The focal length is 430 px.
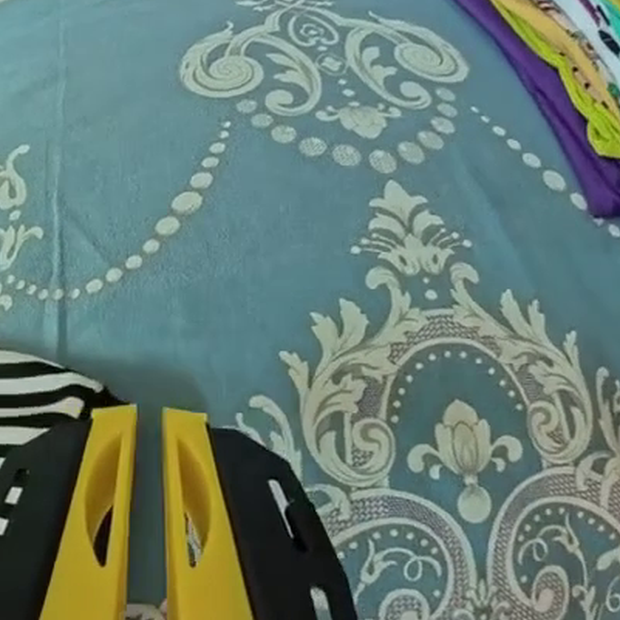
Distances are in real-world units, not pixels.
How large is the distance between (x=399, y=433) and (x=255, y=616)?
0.429 feet

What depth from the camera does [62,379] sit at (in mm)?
176

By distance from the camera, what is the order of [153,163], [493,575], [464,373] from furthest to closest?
[153,163] > [464,373] > [493,575]

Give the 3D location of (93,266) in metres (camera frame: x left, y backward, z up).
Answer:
(0.112, -0.213, 0.027)

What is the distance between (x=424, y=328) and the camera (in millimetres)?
202

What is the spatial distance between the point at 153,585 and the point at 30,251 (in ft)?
0.65

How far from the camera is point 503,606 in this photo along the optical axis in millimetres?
153

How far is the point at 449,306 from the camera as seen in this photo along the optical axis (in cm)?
20.7

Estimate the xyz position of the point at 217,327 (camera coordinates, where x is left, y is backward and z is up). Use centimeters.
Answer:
(4.2, -19.8, -0.7)

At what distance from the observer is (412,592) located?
154 millimetres

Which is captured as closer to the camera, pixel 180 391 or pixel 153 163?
pixel 180 391

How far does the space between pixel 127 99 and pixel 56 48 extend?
0.13m

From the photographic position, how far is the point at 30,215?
0.23 metres

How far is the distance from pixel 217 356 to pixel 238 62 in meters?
0.22

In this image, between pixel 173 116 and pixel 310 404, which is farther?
pixel 173 116

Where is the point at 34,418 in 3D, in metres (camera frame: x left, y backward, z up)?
(0.128, -0.169, -0.047)

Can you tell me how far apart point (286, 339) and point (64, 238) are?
0.14 meters

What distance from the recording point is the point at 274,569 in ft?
0.23

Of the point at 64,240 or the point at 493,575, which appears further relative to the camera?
the point at 64,240

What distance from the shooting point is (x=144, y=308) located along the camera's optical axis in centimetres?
20.1

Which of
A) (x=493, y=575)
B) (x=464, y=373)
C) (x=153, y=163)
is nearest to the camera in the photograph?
(x=493, y=575)

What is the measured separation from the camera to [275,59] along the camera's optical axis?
0.29 meters

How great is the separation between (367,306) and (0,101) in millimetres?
326
